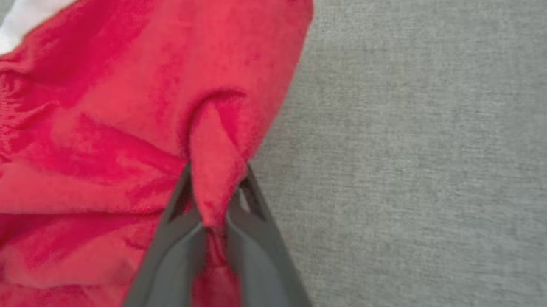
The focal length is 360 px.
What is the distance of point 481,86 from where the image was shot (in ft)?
0.561

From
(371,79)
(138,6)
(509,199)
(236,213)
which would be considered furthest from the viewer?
(371,79)

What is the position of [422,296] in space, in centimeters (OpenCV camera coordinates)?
(5.3, 5.2, 14.6)

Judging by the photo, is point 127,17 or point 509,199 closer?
point 127,17

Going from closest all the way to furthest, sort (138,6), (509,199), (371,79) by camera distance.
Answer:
(138,6) < (509,199) < (371,79)

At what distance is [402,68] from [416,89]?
12 mm

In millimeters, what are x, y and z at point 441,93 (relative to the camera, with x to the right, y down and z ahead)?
(71, -26, 171)

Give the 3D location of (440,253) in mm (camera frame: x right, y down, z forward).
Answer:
(61, 37, 150)

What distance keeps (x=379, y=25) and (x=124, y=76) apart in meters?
0.133

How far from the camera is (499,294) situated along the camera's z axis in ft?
0.473

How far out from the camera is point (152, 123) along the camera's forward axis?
100 millimetres

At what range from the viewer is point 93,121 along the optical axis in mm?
110

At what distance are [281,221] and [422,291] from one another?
2.22 inches

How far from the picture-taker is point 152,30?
101mm

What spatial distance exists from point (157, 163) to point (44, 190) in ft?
0.124

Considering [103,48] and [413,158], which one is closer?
[103,48]

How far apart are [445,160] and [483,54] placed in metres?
0.054

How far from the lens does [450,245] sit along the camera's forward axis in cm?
15.1

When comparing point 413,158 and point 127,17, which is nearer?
point 127,17

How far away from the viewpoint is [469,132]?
0.538ft

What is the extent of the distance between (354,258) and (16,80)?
146 mm

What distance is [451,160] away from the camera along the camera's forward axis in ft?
0.528

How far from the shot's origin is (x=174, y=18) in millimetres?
97
